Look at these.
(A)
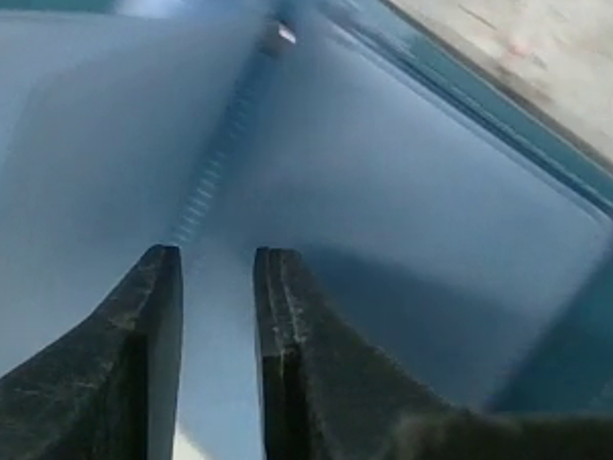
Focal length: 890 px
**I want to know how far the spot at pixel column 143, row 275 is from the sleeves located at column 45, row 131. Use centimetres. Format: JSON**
{"value_cm": 2.5}

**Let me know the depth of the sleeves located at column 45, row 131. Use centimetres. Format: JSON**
{"value_cm": 12.2}

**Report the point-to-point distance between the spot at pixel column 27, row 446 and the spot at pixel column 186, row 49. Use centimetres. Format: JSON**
{"value_cm": 8.3}

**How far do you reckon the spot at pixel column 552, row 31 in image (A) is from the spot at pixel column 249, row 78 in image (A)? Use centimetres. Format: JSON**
{"value_cm": 5.4}

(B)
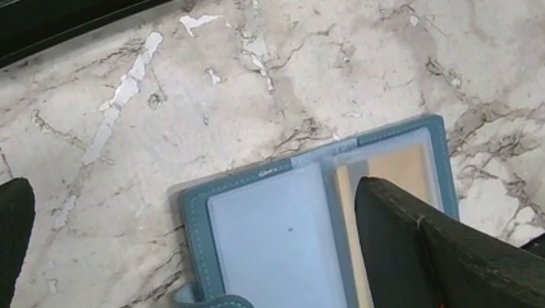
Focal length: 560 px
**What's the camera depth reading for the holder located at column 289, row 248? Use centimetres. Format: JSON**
{"value_cm": 26.1}

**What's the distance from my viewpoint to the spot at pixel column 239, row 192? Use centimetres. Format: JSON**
{"value_cm": 24.7}

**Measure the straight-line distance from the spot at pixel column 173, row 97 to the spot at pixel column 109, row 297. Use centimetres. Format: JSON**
{"value_cm": 8.8}

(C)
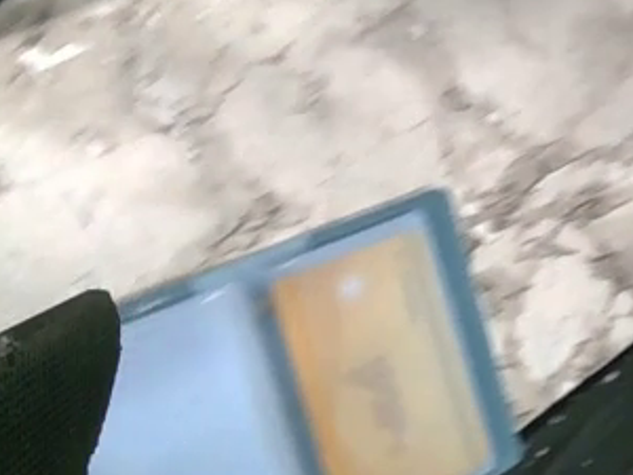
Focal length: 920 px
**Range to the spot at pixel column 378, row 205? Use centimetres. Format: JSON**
{"value_cm": 30.8}

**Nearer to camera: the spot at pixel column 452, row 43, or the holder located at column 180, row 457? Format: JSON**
{"value": "holder located at column 180, row 457"}

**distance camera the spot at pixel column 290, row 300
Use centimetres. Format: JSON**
{"value_cm": 28.3}

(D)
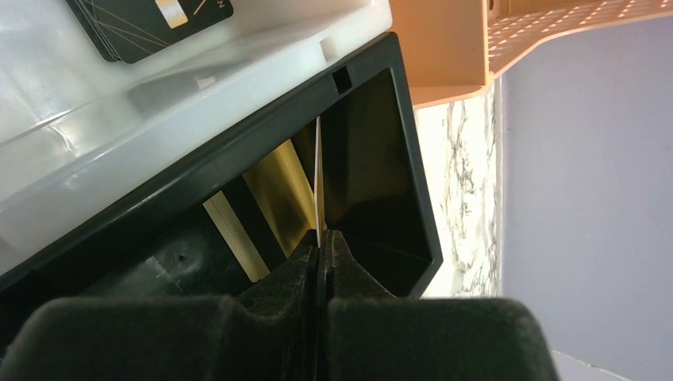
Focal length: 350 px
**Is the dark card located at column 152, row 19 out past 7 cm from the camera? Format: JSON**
{"value": true}

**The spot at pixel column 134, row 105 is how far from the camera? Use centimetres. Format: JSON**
{"value_cm": 9.3}

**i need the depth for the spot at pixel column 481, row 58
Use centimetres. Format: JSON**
{"value_cm": 16.2}

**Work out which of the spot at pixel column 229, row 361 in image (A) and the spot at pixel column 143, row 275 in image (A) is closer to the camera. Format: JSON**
{"value": "spot at pixel column 143, row 275 in image (A)"}

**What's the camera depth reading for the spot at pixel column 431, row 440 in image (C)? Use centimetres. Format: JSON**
{"value_cm": 30.3}

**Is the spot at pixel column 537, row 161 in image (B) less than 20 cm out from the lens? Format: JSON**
{"value": false}

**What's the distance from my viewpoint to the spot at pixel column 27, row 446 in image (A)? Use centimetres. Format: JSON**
{"value_cm": 7.0}

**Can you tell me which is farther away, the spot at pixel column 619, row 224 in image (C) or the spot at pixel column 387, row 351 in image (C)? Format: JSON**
{"value": "spot at pixel column 619, row 224 in image (C)"}

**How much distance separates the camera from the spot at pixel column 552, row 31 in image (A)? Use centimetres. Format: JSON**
{"value_cm": 12.9}

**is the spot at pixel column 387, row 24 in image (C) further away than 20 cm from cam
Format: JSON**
{"value": true}

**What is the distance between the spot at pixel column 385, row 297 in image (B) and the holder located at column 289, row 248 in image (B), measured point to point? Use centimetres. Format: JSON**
{"value_cm": 13.2}

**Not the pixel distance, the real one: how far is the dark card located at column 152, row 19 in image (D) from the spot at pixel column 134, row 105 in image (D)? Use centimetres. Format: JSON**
{"value_cm": 5.6}

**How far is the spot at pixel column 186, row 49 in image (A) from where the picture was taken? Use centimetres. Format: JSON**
{"value_cm": 13.9}

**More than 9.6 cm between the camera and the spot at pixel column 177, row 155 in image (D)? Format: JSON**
{"value": false}

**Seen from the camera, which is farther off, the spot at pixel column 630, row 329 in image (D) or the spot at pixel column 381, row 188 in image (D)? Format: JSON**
{"value": "spot at pixel column 630, row 329 in image (D)"}

